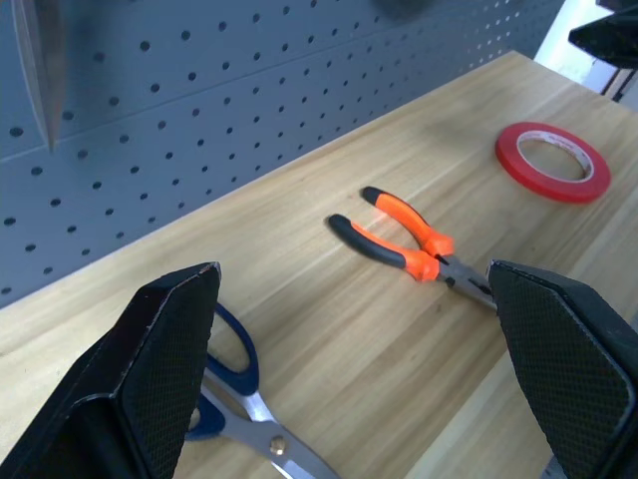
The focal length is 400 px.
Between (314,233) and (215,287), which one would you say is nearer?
(215,287)

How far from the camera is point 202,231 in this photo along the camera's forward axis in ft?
1.052

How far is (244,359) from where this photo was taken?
0.858ft

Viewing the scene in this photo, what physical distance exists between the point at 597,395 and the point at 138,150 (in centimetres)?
27.2

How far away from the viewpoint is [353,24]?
323 mm

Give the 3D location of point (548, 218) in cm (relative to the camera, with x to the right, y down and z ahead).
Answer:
(22.6, -2.1, 37.6)

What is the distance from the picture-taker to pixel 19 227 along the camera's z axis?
242 mm

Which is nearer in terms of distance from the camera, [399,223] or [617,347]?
[617,347]

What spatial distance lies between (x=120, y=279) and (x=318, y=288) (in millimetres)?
145

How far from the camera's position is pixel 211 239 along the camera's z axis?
31.7 cm

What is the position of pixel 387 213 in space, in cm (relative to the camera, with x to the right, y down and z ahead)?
(6.3, -2.4, 34.8)

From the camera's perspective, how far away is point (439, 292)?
30.9 cm

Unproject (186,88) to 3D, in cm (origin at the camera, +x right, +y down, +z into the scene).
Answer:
(-8.4, -9.9, 25.6)

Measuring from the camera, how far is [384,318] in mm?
291

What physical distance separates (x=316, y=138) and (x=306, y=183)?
52 millimetres

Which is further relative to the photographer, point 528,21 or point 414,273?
point 528,21

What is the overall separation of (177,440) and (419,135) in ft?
1.351

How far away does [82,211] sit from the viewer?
0.263 m

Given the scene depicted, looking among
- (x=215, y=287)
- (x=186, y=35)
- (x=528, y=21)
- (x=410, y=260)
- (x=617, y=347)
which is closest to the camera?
(x=617, y=347)

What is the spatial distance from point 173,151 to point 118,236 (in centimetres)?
7.9

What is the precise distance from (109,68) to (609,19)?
11.21 inches

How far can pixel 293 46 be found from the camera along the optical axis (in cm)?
29.4

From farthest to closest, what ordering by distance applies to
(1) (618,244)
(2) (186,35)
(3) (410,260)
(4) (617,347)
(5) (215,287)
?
(1) (618,244), (3) (410,260), (2) (186,35), (5) (215,287), (4) (617,347)
